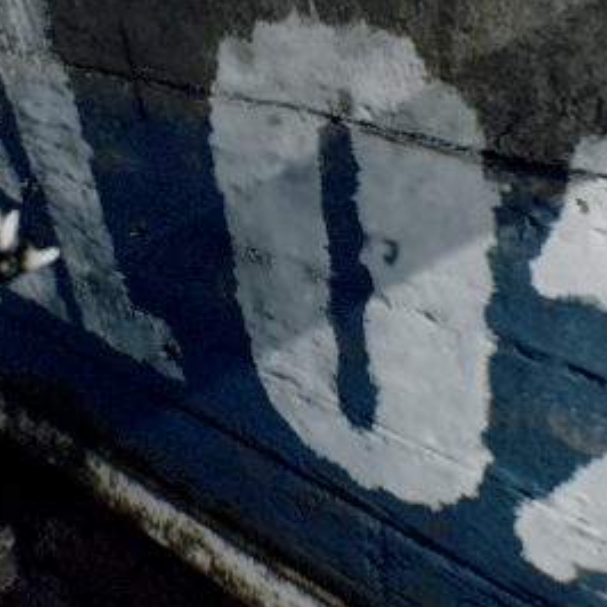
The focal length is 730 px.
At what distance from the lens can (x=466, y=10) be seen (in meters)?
0.87

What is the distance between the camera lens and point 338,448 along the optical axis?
1.65 metres

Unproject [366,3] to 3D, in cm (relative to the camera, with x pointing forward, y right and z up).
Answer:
(94, 8, 41)

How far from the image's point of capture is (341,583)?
2031 mm

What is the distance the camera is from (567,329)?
109 centimetres

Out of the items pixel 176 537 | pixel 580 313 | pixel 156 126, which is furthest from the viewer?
pixel 176 537

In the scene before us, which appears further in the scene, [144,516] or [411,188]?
[144,516]

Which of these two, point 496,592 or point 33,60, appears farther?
point 496,592

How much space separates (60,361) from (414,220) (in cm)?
155

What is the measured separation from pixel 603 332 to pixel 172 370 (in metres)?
1.15

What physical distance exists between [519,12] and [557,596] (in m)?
1.12

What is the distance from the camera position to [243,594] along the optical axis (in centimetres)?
225

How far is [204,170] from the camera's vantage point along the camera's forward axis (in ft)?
4.43

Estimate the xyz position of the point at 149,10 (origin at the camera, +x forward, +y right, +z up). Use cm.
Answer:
(118, -27, 51)

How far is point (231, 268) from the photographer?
4.89 feet

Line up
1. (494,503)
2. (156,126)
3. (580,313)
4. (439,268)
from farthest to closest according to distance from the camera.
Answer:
(494,503), (156,126), (439,268), (580,313)

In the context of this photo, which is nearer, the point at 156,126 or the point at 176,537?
the point at 156,126

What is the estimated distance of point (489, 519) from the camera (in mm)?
1484

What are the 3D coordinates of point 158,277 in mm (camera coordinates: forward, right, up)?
(1680, -336, 73)

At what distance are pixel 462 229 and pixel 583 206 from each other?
19 cm

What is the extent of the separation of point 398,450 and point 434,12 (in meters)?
0.91

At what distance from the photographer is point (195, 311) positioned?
5.49ft

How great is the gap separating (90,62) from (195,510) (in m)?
1.44
